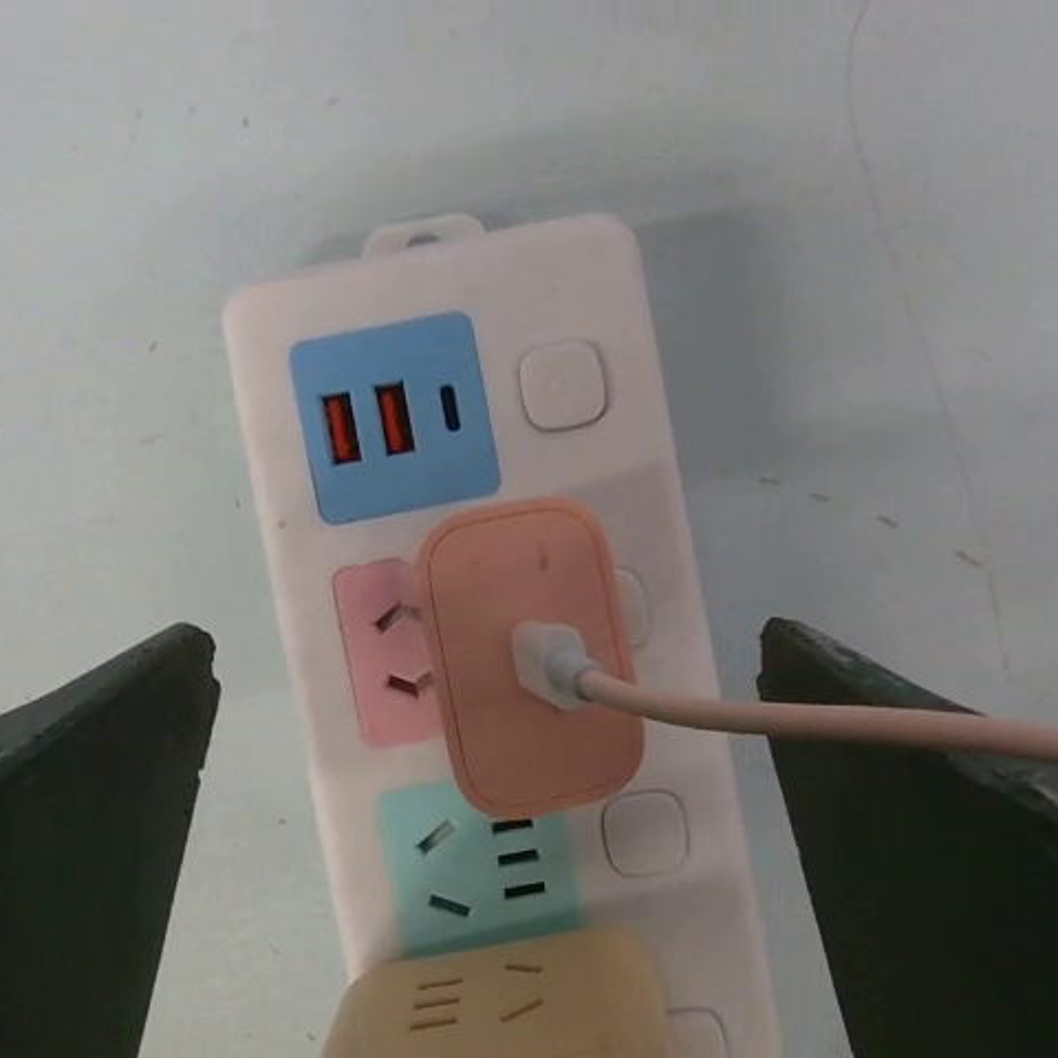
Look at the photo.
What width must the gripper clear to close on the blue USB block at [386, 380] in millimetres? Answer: 33 millimeters
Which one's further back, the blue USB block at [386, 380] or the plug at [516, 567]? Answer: The blue USB block
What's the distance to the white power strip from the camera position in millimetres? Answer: 174 millimeters
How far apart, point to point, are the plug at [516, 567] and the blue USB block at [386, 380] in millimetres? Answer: 59 millimeters
